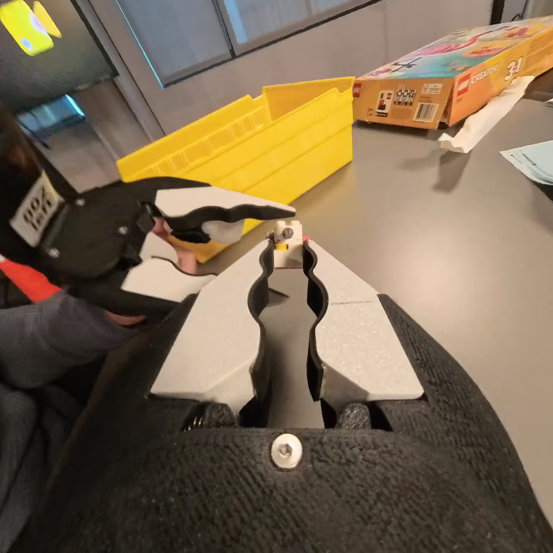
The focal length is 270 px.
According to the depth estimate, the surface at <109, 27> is 211 cm from the camera.
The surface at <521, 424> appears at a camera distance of 13 cm.
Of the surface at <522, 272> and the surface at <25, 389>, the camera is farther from the surface at <25, 389>.
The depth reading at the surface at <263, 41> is 233 cm.
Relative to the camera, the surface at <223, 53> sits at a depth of 234 cm.
